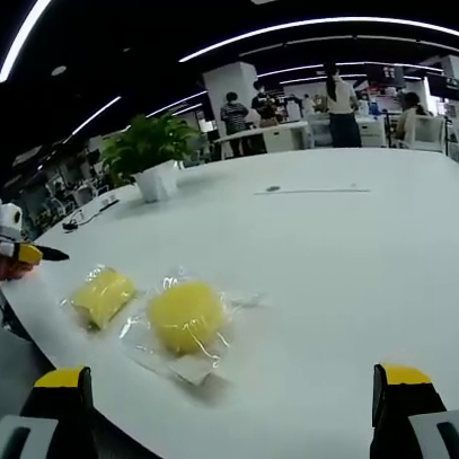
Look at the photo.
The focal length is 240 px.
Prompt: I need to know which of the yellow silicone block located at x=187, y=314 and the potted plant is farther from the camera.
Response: The potted plant, I'd say.

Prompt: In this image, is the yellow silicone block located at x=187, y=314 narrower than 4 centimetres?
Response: No

